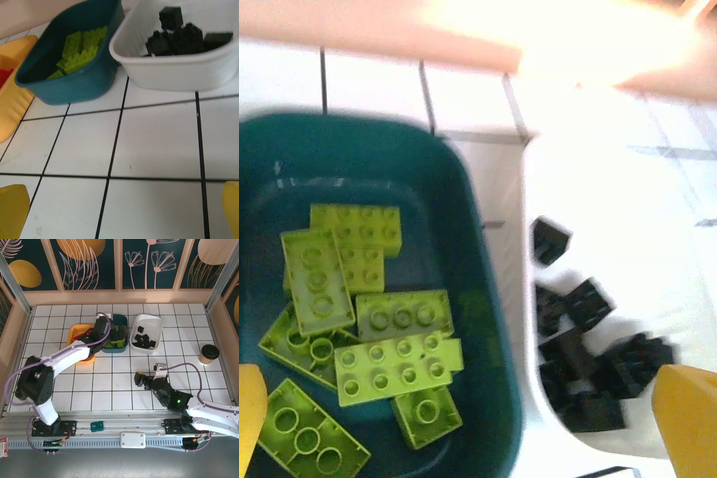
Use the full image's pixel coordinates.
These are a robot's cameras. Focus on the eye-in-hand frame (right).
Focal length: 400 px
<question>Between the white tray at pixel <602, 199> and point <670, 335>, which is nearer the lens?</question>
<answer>Weighing point <670, 335> against the white tray at pixel <602, 199> for camera distance, the nearer is point <670, 335>.</answer>
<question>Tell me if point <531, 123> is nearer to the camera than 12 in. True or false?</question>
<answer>False.</answer>
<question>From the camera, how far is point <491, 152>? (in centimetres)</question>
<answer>The depth of point <491, 152> is 38.9 cm.</answer>
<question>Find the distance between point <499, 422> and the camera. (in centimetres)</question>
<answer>The range from the camera to point <499, 422> is 21.6 cm.</answer>
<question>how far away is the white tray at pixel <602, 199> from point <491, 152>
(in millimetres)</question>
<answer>As the crow flies, point <491, 152> to the white tray at pixel <602, 199> is 118 mm.</answer>
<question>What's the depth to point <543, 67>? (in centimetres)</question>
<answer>Point <543, 67> is at a depth of 47.4 cm.</answer>
